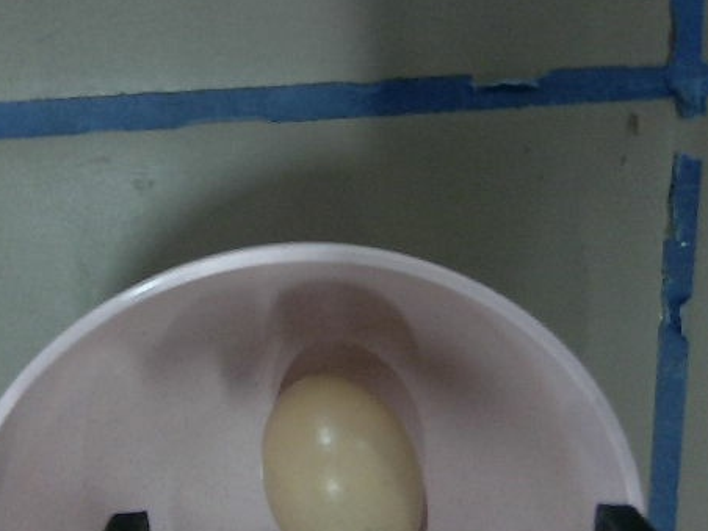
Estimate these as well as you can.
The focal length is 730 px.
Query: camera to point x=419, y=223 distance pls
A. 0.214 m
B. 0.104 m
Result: A
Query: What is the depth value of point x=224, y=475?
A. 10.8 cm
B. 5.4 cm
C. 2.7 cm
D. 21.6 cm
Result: D
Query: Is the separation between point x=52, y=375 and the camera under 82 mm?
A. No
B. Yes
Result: A
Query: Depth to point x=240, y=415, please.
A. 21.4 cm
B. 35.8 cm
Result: A
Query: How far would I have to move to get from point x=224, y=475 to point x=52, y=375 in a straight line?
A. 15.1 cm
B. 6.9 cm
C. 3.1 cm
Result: B
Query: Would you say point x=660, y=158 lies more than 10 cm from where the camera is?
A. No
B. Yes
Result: B
